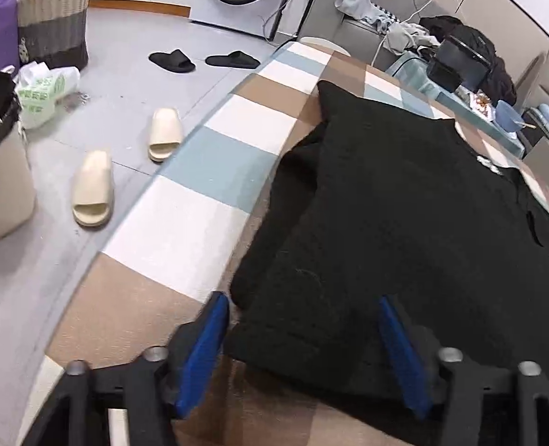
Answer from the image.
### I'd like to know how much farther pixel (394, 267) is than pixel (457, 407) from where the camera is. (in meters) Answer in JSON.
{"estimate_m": 0.12}

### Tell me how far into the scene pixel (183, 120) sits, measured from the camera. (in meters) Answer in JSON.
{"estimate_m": 1.33}

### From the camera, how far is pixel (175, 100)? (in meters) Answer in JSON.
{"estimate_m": 1.42}

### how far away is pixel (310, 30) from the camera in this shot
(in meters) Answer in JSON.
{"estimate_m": 1.84}

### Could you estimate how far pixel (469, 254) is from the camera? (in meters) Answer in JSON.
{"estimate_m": 0.19}

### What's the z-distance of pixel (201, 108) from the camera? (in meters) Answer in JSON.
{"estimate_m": 1.43}

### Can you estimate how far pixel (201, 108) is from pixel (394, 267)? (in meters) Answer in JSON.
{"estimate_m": 1.49}

